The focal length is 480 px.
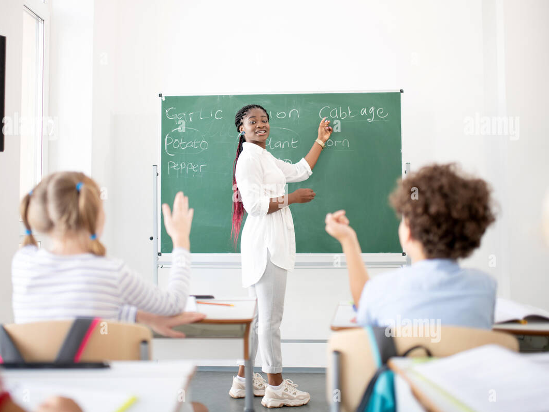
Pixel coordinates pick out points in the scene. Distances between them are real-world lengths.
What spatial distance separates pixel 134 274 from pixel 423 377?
0.86 meters

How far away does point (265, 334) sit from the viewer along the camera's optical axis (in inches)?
109

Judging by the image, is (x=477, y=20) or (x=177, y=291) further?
(x=477, y=20)

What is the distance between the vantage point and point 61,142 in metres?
3.59

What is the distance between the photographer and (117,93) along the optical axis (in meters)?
3.88

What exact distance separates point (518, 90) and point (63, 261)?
326 centimetres

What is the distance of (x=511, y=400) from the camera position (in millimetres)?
956

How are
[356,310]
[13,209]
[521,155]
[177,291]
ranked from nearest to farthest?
1. [177,291]
2. [356,310]
3. [13,209]
4. [521,155]

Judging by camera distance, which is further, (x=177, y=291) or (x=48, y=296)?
(x=177, y=291)

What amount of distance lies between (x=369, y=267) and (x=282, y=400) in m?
1.22

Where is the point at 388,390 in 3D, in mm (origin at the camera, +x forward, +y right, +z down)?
(1119, 266, 430)

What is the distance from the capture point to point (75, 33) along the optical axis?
3.62 meters

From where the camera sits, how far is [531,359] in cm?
107

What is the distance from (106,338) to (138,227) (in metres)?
2.62

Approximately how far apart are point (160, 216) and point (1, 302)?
1.28 meters

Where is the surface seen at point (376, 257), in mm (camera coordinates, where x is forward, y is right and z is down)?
(3492, 734, 372)

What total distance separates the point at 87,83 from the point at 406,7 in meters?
2.49

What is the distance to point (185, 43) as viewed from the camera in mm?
3862

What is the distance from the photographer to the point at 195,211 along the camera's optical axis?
3.58 metres

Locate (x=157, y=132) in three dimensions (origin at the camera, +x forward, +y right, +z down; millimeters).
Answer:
(3728, -912, -567)

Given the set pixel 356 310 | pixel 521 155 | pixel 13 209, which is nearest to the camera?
pixel 356 310

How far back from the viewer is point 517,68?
11.3ft

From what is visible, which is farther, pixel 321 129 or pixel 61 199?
pixel 321 129
